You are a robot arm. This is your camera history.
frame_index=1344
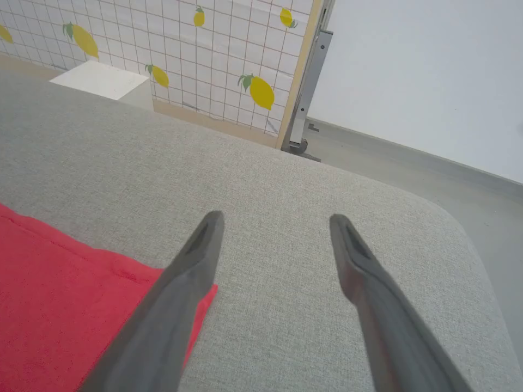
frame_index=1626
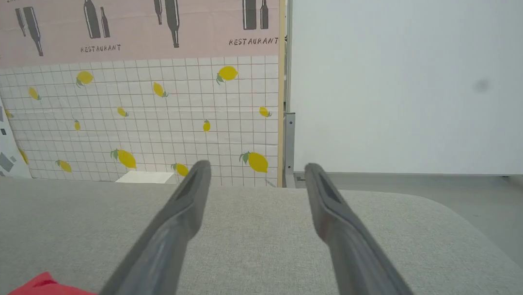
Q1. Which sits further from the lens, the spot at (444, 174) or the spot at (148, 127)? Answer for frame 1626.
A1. I'd go with the spot at (444, 174).

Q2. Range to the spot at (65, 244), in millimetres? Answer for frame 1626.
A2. Roughly 317 mm.

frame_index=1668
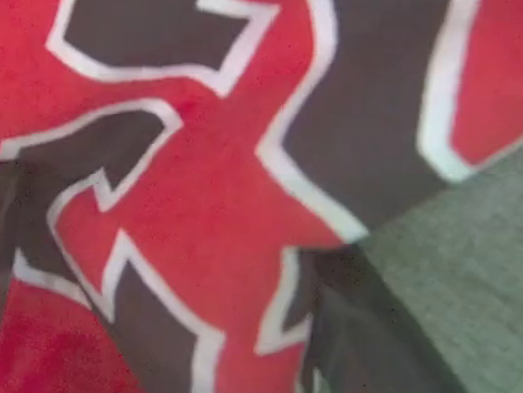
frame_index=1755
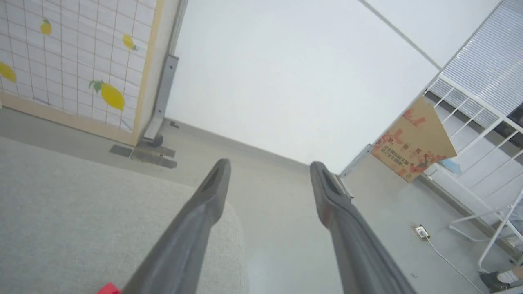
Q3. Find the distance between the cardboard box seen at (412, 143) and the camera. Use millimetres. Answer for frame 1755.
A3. Approximately 1906 mm.

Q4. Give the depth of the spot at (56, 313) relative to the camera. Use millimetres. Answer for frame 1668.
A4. Roughly 100 mm from the viewpoint.

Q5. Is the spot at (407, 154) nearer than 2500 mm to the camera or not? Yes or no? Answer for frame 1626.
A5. Yes

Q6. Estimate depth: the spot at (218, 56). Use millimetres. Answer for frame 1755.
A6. I'd estimate 860 mm.

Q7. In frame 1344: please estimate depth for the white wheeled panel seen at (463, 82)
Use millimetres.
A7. I'd estimate 843 mm.

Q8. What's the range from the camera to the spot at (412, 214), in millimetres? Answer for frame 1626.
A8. I'd say 408 mm.

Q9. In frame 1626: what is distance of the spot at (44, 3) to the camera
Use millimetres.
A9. 839 mm from the camera.

